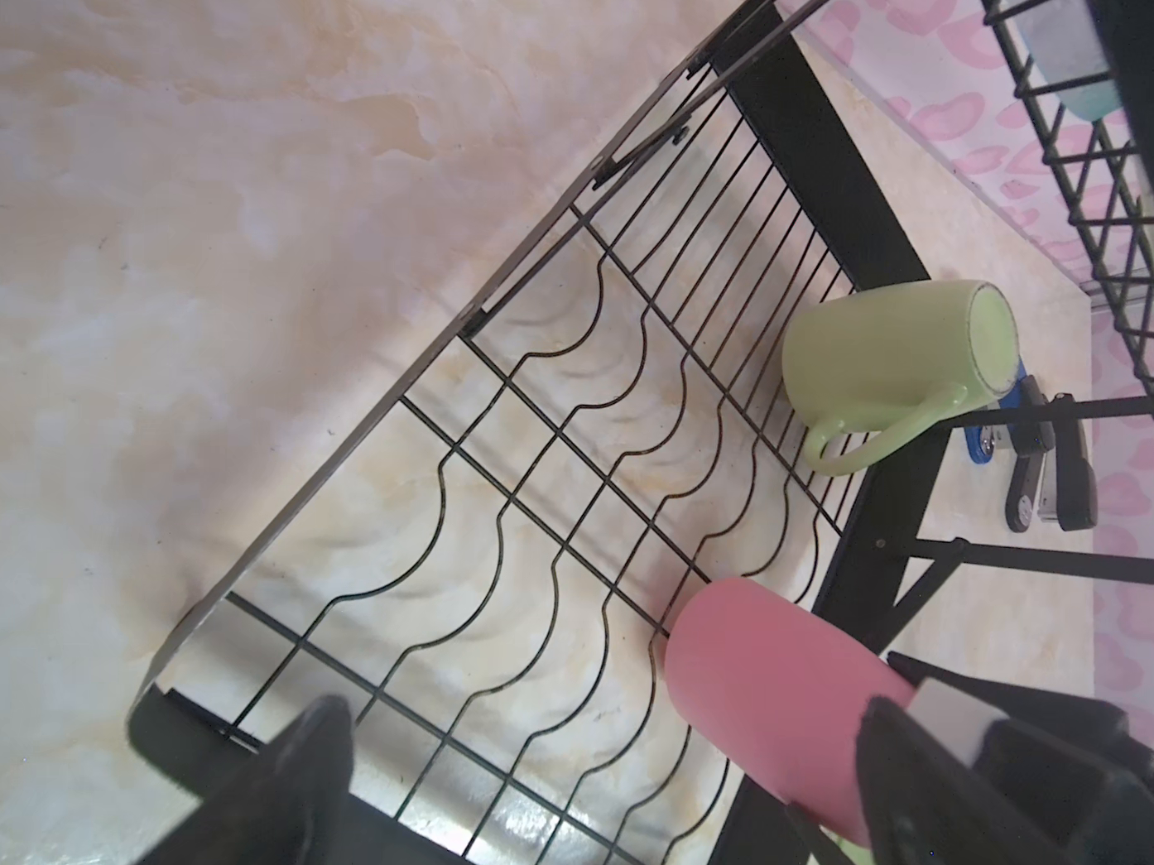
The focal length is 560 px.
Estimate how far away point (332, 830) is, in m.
0.088
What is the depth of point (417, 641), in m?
0.250
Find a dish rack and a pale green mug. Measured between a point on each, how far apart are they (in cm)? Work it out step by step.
Dish rack: at (572, 468), depth ≈ 29.6 cm
Pale green mug: at (897, 355), depth ≈ 30.2 cm
Offset across the image ≈ 18.6 cm
Depth offset = 30.2 − 29.6 = 0.6 cm
Straight-line distance = √(offset across the image² + depth offset²) = √(18.6² + 0.6²) = 18.6 cm
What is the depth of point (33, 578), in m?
0.188
